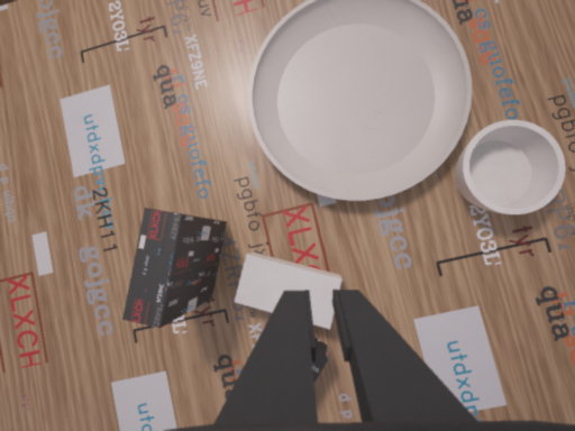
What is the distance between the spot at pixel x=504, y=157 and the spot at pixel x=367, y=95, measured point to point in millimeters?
around 140 mm
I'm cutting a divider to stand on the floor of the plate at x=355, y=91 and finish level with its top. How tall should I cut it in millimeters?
around 17 mm
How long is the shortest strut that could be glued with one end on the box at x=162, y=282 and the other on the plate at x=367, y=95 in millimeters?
around 74 mm
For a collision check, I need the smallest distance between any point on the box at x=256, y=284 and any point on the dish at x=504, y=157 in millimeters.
around 133 mm
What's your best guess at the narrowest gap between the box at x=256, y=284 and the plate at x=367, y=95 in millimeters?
around 70 mm
